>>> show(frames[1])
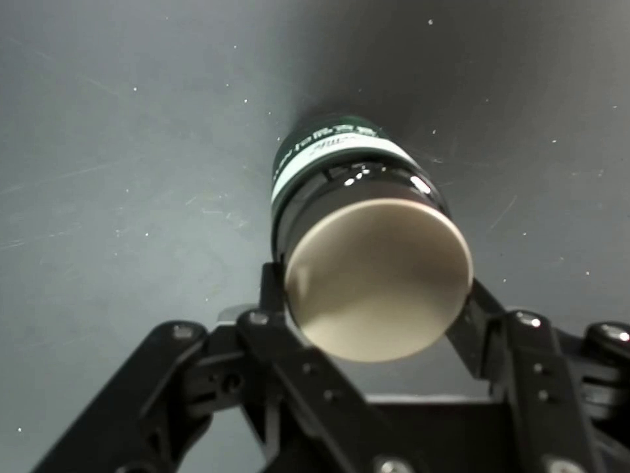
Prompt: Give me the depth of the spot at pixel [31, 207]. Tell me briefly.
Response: Maybe 294 mm.

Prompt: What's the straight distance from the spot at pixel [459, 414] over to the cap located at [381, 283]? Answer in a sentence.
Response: I get 56 mm.

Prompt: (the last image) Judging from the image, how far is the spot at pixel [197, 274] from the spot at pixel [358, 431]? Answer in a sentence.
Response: I'd say 247 mm.

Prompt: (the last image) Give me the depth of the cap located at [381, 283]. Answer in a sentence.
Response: That's 146 mm.

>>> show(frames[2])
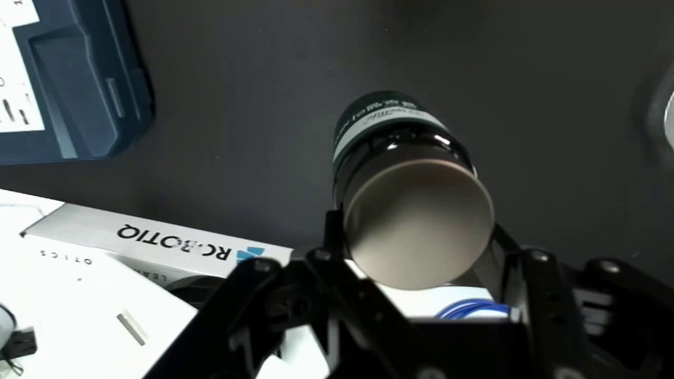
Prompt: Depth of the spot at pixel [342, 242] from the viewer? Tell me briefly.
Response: Maybe 135 mm.

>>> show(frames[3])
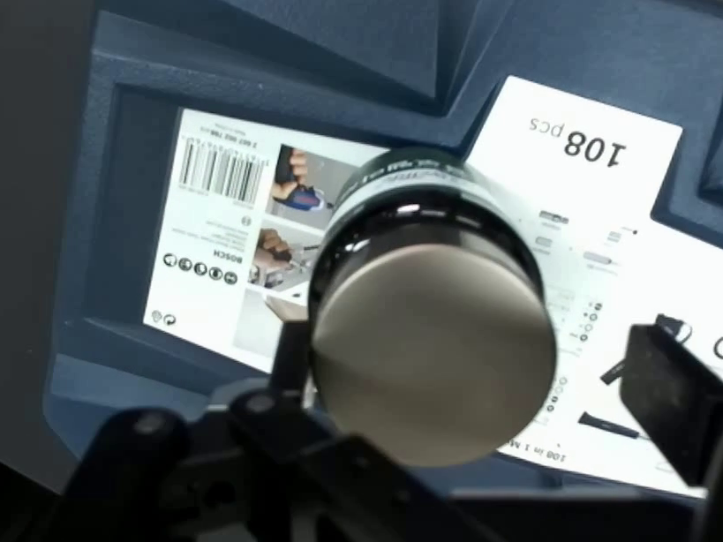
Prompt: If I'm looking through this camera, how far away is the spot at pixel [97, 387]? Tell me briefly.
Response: Roughly 294 mm from the viewpoint.

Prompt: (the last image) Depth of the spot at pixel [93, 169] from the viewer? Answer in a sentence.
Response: It's about 258 mm away.

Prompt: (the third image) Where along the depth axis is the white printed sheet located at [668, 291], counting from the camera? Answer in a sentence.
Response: The depth is 256 mm.

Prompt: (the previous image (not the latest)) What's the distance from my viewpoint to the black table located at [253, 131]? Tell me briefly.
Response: About 528 mm from the camera.

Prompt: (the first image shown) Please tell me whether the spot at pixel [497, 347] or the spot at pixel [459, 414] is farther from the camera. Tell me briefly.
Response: The spot at pixel [497, 347], by depth.

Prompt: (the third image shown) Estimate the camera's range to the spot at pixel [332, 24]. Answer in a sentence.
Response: I'd estimate 230 mm.

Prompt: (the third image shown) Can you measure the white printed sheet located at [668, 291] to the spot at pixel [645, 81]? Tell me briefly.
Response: approx 82 mm

